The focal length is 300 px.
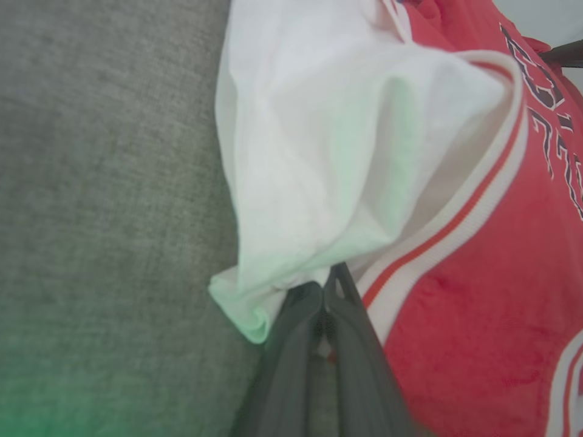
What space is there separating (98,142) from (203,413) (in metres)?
0.067

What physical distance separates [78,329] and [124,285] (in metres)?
0.011

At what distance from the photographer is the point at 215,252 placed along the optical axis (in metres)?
0.082

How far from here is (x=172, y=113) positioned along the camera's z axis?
7.9 cm

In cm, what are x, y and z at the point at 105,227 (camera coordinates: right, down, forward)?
(-4.0, 0.2, 6.8)

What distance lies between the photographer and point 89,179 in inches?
2.72

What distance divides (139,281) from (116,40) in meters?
0.061

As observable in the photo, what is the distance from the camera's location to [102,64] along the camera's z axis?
2.97 inches

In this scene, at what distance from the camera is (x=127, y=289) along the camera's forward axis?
0.224ft

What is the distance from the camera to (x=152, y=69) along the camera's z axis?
8.0 centimetres

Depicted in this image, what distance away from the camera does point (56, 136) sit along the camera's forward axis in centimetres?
6.9

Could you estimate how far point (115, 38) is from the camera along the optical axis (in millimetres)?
78

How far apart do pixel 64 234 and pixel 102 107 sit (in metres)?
0.031

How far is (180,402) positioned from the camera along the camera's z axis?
7.0 centimetres

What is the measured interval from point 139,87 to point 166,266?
45mm

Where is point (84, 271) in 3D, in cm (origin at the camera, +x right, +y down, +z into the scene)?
(-4.2, 1.1, 6.6)

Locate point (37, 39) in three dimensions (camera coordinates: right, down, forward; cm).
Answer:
(-5.9, -4.2, 7.2)
